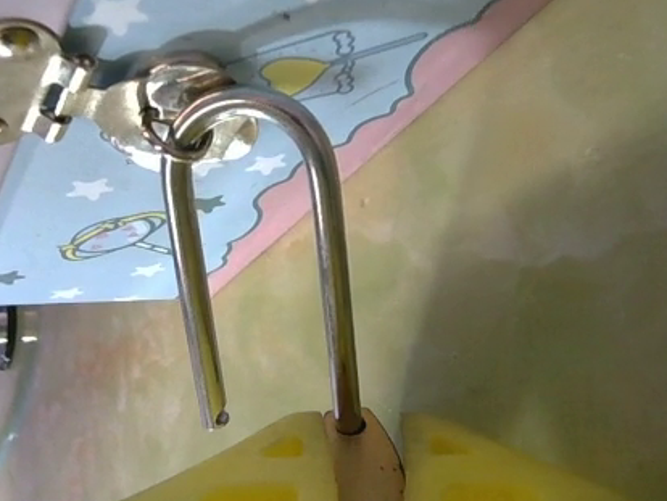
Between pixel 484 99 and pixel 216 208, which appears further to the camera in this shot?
pixel 216 208

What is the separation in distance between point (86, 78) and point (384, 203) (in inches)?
2.23

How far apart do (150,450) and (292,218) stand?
0.344 ft

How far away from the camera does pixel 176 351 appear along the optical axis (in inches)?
7.26

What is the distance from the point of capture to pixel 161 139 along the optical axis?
0.08 metres

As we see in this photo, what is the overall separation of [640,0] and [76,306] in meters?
0.24

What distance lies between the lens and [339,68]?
0.294ft

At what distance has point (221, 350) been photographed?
0.16 meters

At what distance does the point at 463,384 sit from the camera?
100 mm

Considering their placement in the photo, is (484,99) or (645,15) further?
(484,99)

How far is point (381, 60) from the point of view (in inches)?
3.56

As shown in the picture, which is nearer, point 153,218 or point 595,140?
point 595,140

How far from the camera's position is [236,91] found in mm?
79

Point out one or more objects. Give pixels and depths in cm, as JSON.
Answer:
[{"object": "little metal hasp", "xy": [49, 99], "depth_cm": 7.8}, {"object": "small brass-gold padlock", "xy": [371, 469], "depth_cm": 8.8}]

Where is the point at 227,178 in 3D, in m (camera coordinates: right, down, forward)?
(-0.018, -0.013, 0.110)

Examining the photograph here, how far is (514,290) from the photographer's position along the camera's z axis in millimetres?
92

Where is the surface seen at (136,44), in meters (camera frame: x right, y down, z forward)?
(-0.024, -0.025, 0.075)

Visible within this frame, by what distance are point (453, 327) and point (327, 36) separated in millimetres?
50
